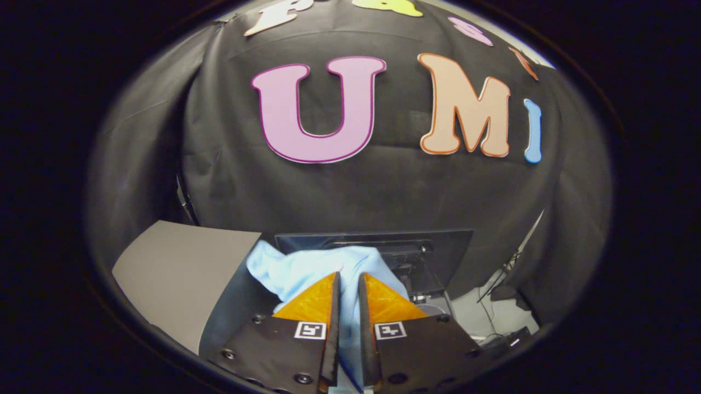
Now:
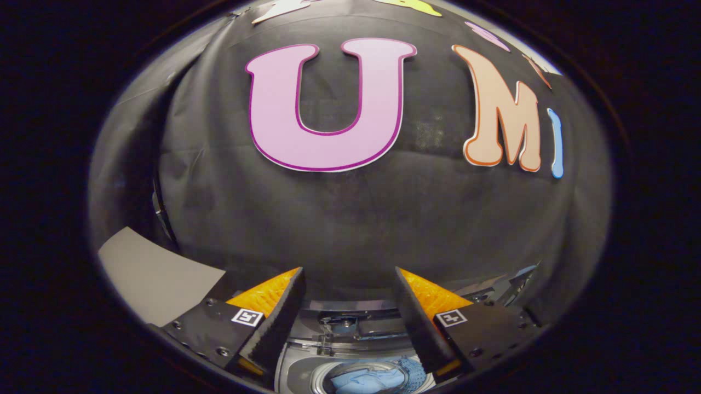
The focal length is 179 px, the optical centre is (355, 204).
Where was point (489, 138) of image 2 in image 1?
[446, 132]
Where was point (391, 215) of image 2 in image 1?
[372, 193]
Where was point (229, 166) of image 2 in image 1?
[248, 162]
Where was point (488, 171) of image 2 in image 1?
[449, 158]
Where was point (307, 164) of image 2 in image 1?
[309, 158]
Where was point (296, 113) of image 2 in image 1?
[297, 122]
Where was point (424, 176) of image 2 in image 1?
[394, 163]
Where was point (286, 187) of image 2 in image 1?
[294, 175]
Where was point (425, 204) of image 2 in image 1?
[397, 184]
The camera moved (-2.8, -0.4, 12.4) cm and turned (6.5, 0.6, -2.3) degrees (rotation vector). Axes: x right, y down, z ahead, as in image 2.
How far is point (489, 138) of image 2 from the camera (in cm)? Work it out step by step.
Same point in image 1: (446, 132)
Lens distortion: too large to triangulate
Estimated depth ≈ 22.8 cm
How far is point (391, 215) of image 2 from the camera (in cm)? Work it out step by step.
Same point in image 1: (372, 193)
Lens distortion: small
Corrected for the turn = (372, 193) rotated by (-6.5, -0.6, 2.3) degrees = (370, 214)
Disparity in x = 370 − 391 = -21 px
Pixels from centre = 370 − 355 = 15 px
Depth = (focal length × move right − pixels from centre × move ahead) ÷ disparity = (179 × (-2.8) − 15 × 12.4) ÷ (-21) = (-501.2 − 186) ÷ (-21) = -687.2 ÷ (-21) = 32.7 cm
